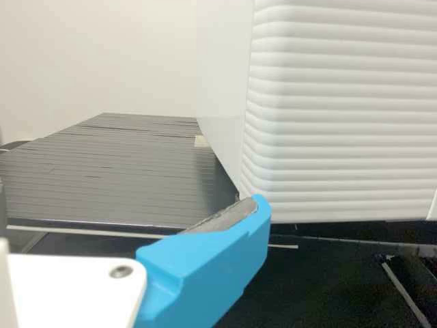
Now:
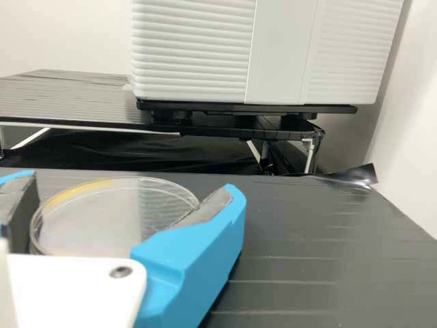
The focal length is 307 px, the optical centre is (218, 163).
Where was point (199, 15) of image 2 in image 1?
[374, 94]
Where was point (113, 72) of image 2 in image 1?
[178, 113]
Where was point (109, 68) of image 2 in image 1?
[174, 110]
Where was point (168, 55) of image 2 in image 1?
[314, 157]
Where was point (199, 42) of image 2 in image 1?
[366, 136]
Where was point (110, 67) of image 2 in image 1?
[175, 108]
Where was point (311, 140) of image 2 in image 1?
out of view
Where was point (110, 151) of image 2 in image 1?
hidden
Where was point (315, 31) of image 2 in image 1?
out of view
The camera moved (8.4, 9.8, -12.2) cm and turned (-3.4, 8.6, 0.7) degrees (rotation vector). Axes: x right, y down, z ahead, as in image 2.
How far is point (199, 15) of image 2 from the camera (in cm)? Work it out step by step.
Match in image 1: (374, 94)
Lens distortion: small
With the camera's turn undone = (374, 94) rotated by (3.4, -8.6, -0.7) degrees = (321, 78)
Disparity in x = 321 - 199 = 122 px
Pixels from centre = 321 - 218 = 103 px
Depth = (focal length * move right - pixels from centre * move ahead) / disparity = (307 * 8.4 - 103 * (-12.2)) / 122 = (2578.8 - (-1256.6)) / 122 = 3835.4 / 122 = 31.4 cm
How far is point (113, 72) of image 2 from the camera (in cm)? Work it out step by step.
Match in image 1: (178, 113)
Lens distortion: small
With the camera's turn undone = (178, 113) rotated by (3.4, -8.6, -0.7) degrees = (128, 93)
Disparity in y = 93 - 72 = 21 px
Pixels from centre = 93 - 163 = -70 px
Depth = (focal length * move down - pixels from centre * move ahead) / disparity = (307 * 9.8 - (-70) * (-12.2)) / 21 = (3008.6 - 854) / 21 = 2154.6 / 21 = 102.6 cm
